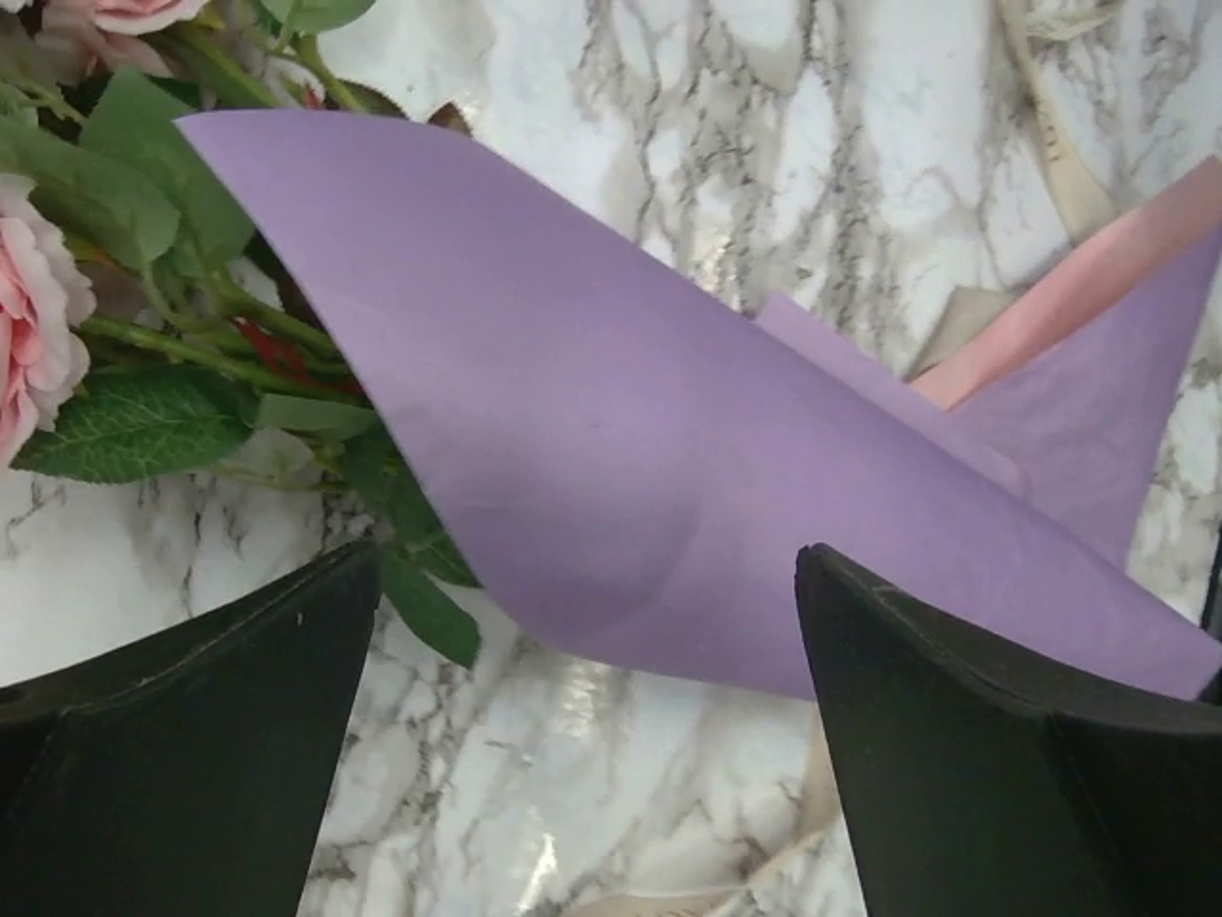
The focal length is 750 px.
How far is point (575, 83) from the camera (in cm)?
27.0
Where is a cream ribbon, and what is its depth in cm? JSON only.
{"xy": [1083, 205], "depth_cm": 35.6}
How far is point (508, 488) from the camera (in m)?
0.16
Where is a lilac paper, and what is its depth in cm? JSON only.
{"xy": [631, 457], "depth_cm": 17.1}
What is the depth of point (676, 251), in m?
0.28
